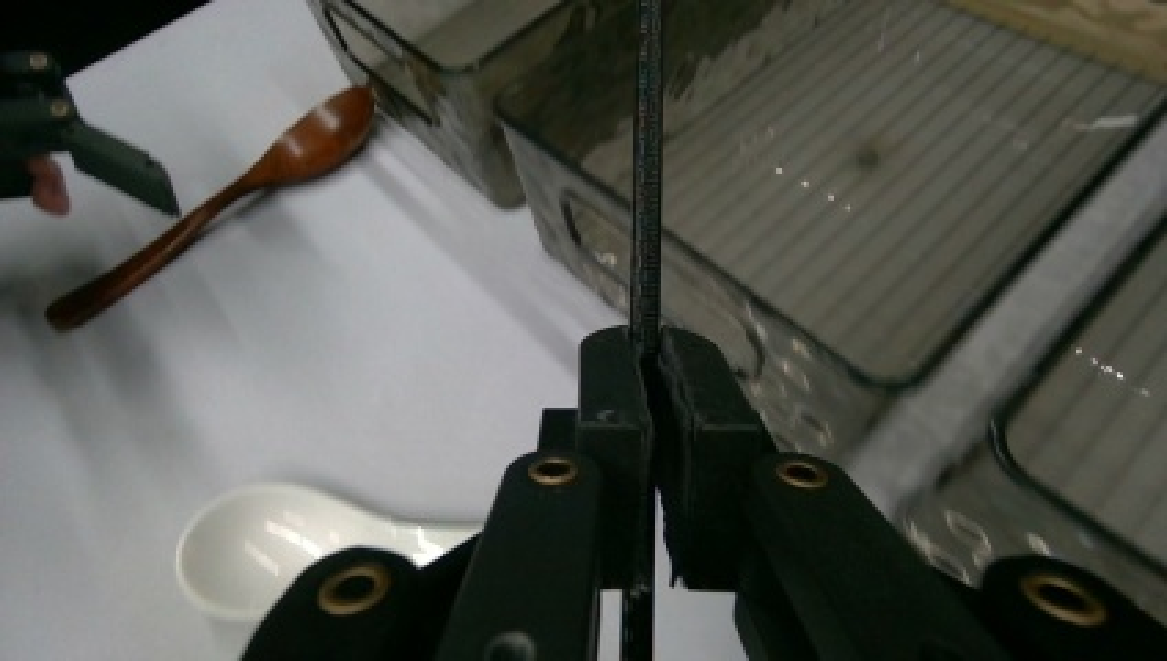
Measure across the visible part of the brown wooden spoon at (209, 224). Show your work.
Physical size ≈ 18.0 cm
Opposite edges: (68, 329), (373, 103)
Apparent size = √((373 - 68)² + (329 - 103)²) = 380 px
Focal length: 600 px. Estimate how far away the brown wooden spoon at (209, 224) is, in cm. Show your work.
Depth = focal length · physical size / apparent size = 600 · 18.0 / 380 = 28.4 cm
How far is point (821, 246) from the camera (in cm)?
24.1
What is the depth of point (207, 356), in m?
0.262
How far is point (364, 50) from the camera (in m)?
0.270
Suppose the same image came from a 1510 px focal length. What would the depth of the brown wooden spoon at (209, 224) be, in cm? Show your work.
Depth = focal length · physical size / apparent size = 1510 · 18.0 / 380 = 71.5 cm
